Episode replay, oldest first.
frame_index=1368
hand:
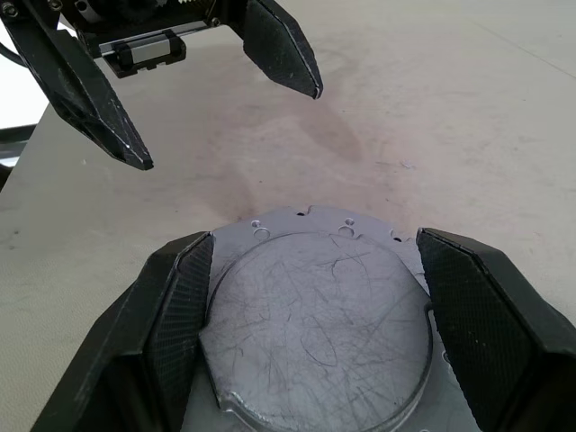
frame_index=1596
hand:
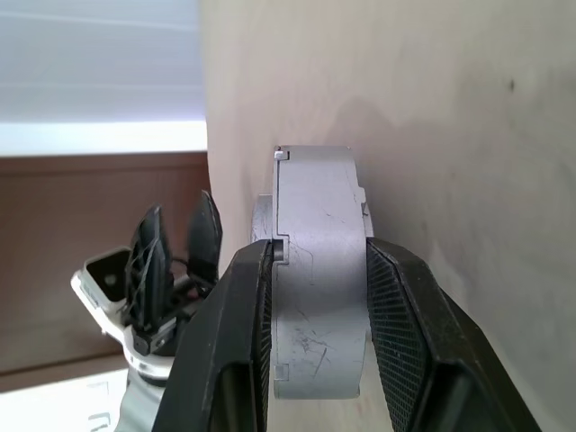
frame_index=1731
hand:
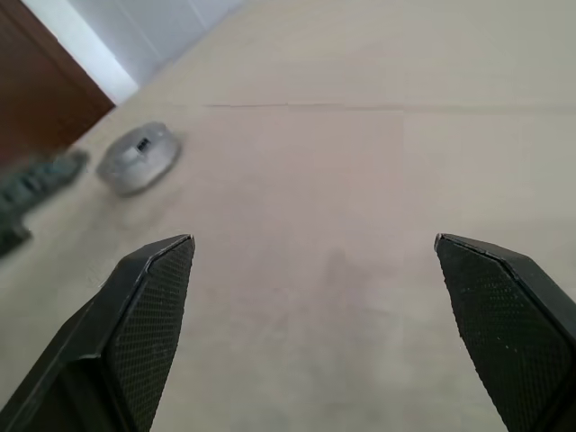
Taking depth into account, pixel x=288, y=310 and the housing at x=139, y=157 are 28 cm apart.
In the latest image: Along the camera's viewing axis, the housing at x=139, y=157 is 39 cm out.
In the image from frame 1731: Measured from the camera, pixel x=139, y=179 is 39 cm away.
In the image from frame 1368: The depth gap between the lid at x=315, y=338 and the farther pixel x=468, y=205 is 9 cm.
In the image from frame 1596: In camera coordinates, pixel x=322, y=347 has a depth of 10 cm.
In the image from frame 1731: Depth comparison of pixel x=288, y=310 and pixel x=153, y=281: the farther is pixel x=288, y=310.
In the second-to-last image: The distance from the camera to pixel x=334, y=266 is 9 cm.
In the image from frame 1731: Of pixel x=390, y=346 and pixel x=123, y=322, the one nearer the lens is pixel x=123, y=322.
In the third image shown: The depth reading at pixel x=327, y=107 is 31 cm.
